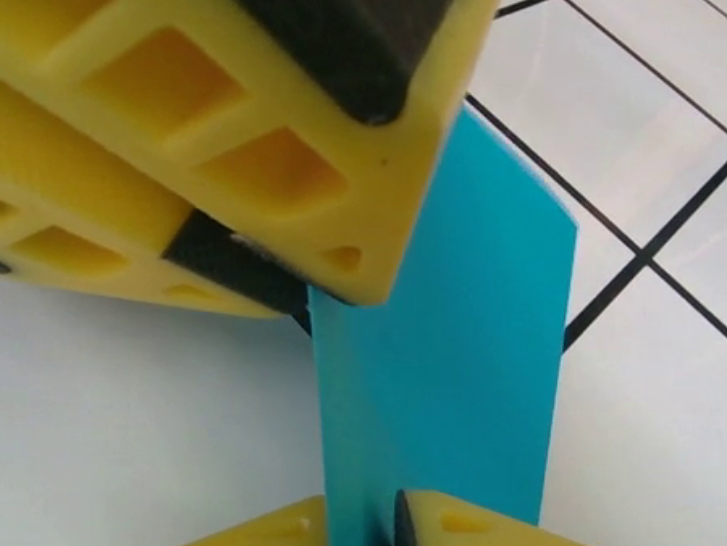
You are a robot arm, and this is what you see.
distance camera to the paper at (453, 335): 135 mm
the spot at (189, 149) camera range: 49 mm
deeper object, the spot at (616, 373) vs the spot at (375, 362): The spot at (616, 373)
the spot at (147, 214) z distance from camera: 67 mm
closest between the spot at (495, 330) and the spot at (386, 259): The spot at (386, 259)
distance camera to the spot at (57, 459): 105 mm
